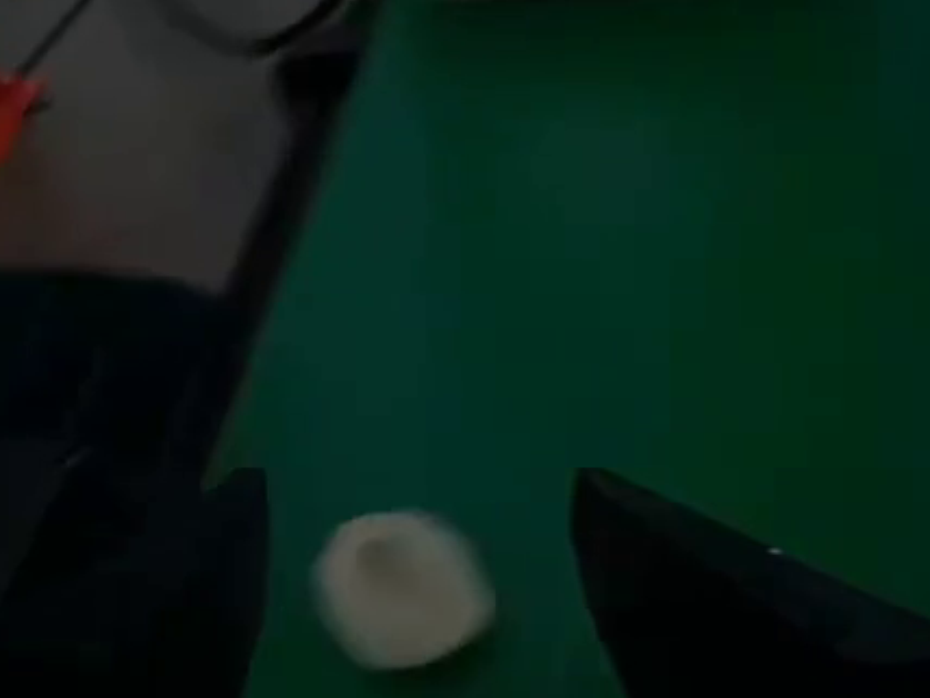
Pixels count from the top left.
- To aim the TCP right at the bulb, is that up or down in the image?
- Down
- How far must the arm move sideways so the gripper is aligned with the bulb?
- Left: 0.002m
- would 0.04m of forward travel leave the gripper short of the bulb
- No
